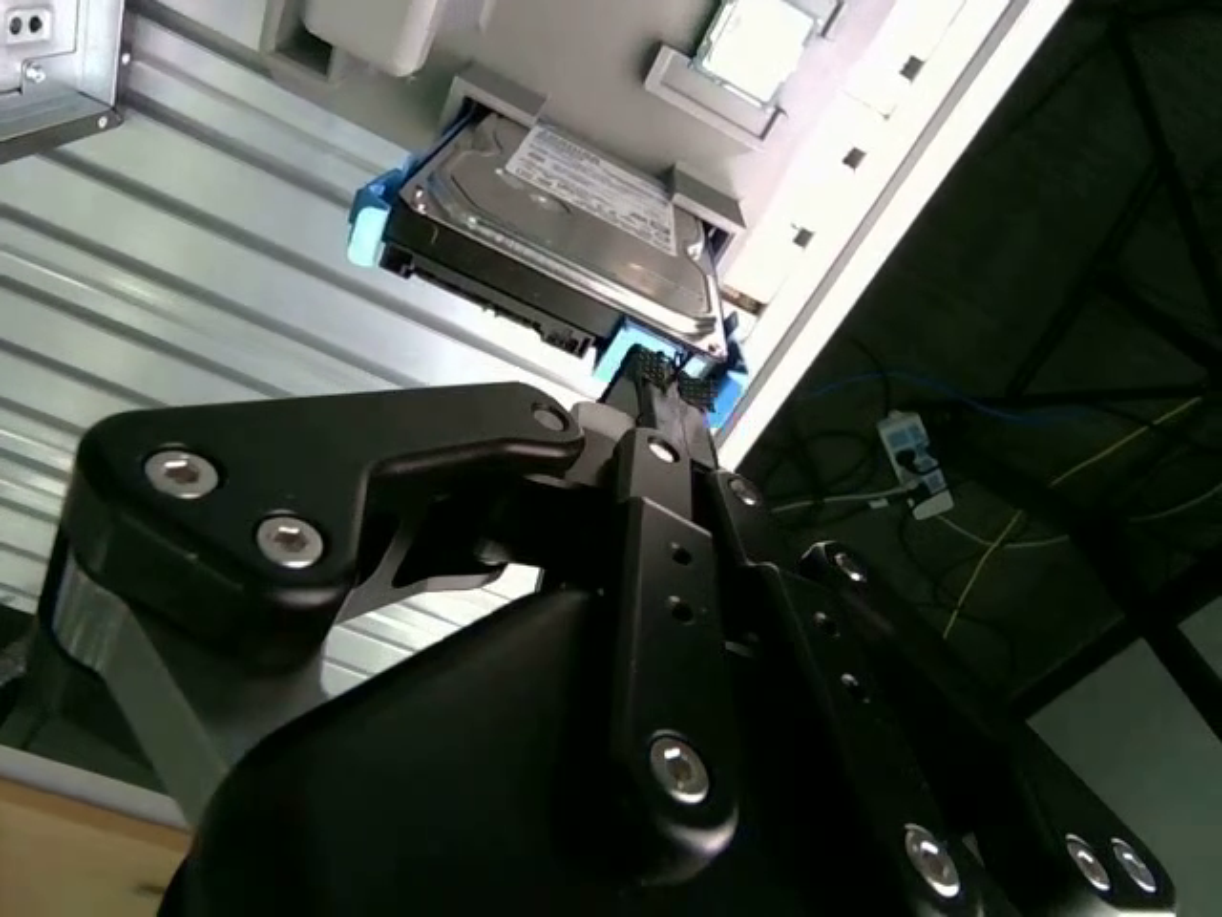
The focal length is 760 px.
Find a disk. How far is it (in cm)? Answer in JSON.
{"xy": [575, 191], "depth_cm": 24.9}
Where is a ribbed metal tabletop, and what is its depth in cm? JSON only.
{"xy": [212, 287], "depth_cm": 37.4}
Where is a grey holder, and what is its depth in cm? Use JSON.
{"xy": [575, 65], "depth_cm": 30.6}
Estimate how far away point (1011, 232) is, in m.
1.125
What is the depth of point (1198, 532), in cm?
138.2
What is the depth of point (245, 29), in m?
0.310
